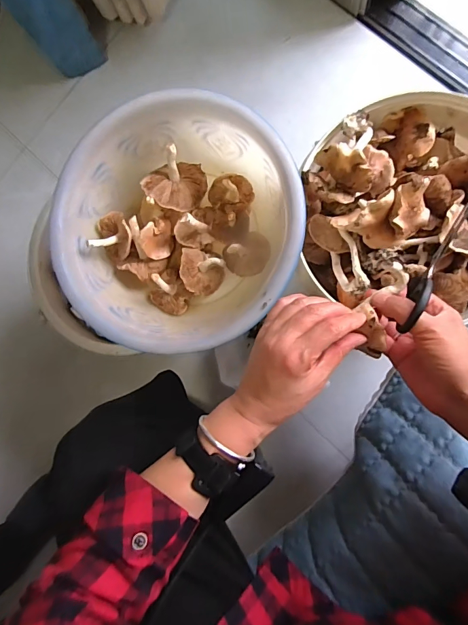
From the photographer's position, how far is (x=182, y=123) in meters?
0.526

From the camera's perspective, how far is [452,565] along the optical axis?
0.379 meters

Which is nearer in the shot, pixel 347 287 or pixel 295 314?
pixel 295 314

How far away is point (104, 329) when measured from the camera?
0.504 meters

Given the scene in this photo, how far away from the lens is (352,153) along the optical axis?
432mm

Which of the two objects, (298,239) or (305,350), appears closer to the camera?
(305,350)

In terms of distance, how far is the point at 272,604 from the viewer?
1.373 feet

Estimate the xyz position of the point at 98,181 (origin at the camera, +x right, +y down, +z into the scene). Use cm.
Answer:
(-19.2, -18.5, 54.7)

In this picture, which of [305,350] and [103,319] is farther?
[103,319]

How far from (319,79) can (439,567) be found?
2.805ft

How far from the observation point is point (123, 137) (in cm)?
53.1

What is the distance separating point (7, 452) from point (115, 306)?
1.132 meters

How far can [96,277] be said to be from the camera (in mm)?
557

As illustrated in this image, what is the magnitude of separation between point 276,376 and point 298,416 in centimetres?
50.3

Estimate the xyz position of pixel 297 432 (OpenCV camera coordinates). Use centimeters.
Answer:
(13.0, 24.5, 79.1)

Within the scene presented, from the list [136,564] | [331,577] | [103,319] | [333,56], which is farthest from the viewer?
[333,56]

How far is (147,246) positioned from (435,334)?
38.4 cm

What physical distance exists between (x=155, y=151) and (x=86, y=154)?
0.097 meters

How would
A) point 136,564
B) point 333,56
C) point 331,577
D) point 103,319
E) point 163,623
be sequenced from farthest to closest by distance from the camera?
point 333,56, point 103,319, point 331,577, point 163,623, point 136,564

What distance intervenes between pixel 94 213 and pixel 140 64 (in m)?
0.569

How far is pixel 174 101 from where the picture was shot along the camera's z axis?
1.627 ft

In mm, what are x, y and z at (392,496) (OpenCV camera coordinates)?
(171, 199, 419)

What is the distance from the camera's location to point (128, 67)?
0.919 meters
